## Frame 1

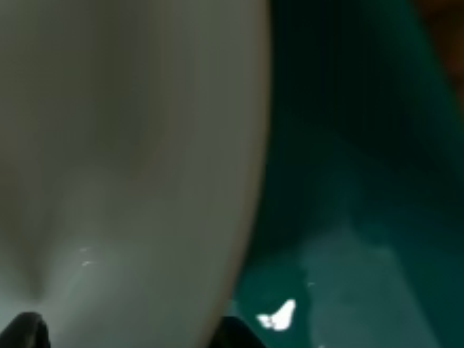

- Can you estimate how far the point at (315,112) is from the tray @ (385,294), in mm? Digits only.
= 31
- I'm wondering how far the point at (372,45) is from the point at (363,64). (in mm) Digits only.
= 3
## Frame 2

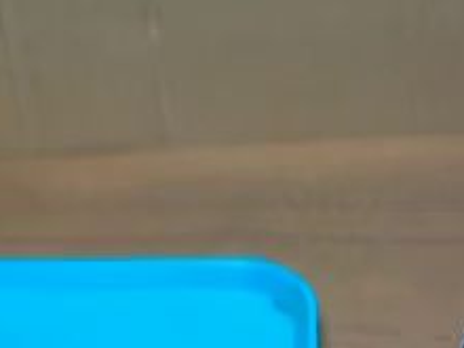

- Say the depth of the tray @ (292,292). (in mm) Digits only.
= 432
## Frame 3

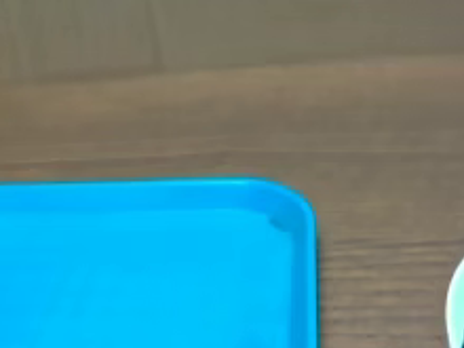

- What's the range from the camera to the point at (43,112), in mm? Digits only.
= 601
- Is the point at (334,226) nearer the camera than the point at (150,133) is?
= yep
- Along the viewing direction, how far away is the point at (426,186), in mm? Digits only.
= 448
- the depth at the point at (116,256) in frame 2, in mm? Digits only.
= 506
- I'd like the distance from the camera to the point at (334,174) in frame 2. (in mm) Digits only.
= 587
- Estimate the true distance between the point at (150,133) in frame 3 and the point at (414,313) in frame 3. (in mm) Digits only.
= 262
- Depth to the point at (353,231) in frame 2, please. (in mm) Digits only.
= 509
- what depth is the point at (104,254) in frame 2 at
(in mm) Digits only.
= 510
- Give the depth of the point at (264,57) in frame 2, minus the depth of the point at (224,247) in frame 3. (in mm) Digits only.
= 221
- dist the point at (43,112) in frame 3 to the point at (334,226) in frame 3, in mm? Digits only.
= 302
